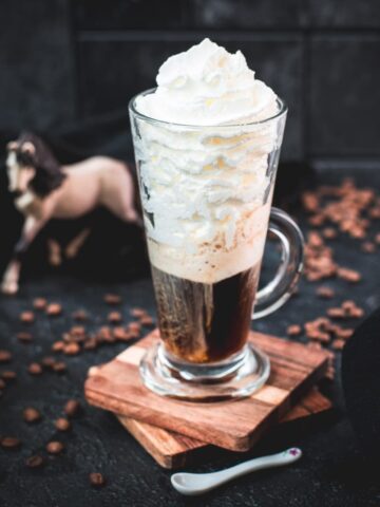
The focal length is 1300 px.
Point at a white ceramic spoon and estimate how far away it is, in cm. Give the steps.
Pixel: (230, 473)
Edges: (173, 487), (301, 453)
Apparent size = sqrt((301 - 173)**2 + (487 - 453)**2) = 132 px
Real size ~ 6.4 cm
Distance = focal length * real size / apparent size = 1300 * 6.4 / 132 = 63.0 cm
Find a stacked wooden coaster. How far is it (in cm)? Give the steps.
Pixel: (209, 420)
Edges: (89, 401), (319, 393)
Apparent size = sqrt((319 - 89)**2 + (401 - 393)**2) = 230 px
Real size ~ 11.6 cm
Distance = focal length * real size / apparent size = 1300 * 11.6 / 230 = 65.6 cm
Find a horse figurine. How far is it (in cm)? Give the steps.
Pixel: (60, 192)
Edges: (18, 207), (128, 167)
Apparent size = sqrt((128 - 18)**2 + (207 - 167)**2) = 117 px
Real size ~ 7.5 cm
Distance = focal length * real size / apparent size = 1300 * 7.5 / 117 = 83.3 cm
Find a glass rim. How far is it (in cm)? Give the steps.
Pixel: (202, 127)
Edges: (128, 108), (284, 114)
Apparent size = sqrt((284 - 128)**2 + (114 - 108)**2) = 156 px
Real size ~ 7.6 cm
Distance = focal length * real size / apparent size = 1300 * 7.6 / 156 = 63.3 cm
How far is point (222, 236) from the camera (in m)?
0.629
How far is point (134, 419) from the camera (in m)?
0.658
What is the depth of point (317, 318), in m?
0.791
